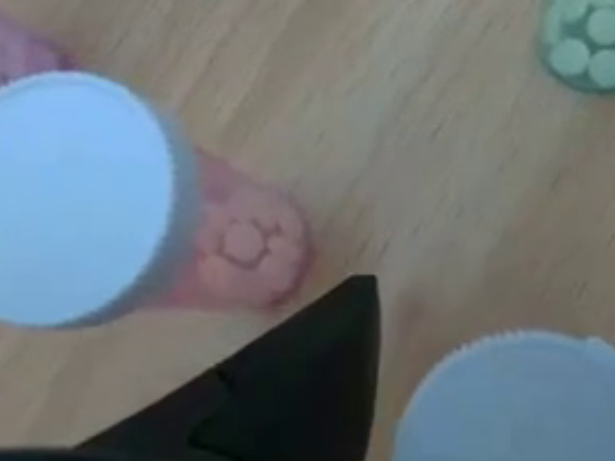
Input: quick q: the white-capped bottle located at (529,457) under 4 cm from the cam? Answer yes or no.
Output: No
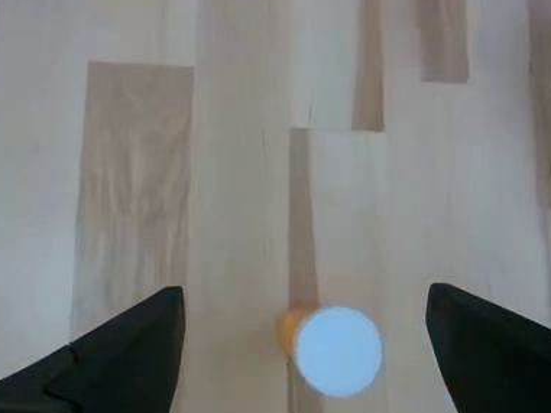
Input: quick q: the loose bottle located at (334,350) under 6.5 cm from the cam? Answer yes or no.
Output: No
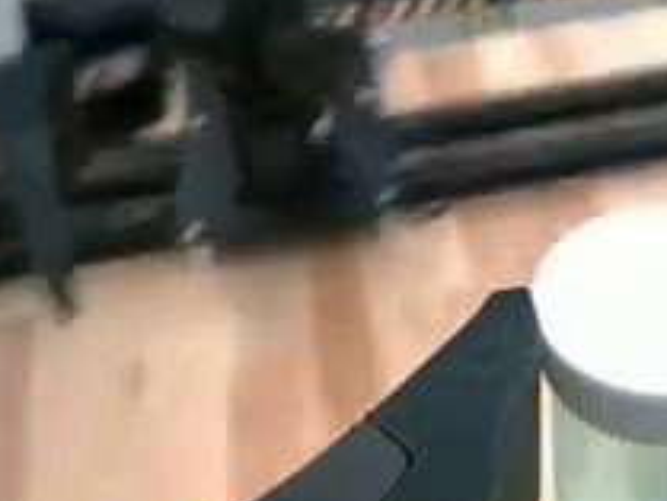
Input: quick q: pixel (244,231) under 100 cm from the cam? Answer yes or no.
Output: Yes
